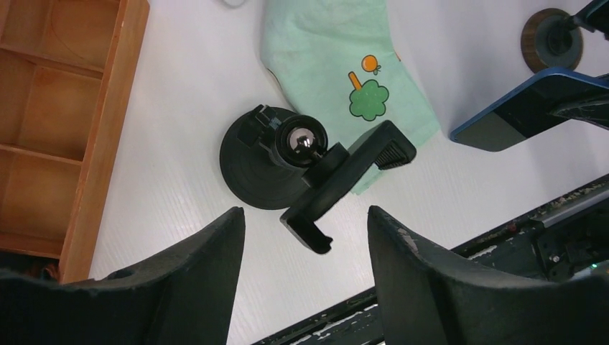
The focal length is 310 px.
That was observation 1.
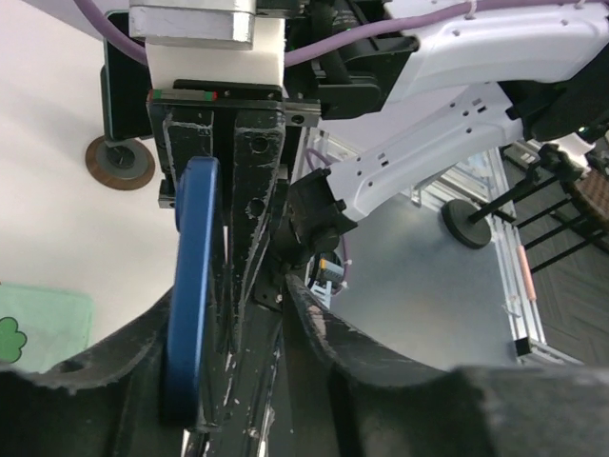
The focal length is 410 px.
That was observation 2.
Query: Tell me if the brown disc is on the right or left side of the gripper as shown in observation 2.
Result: left
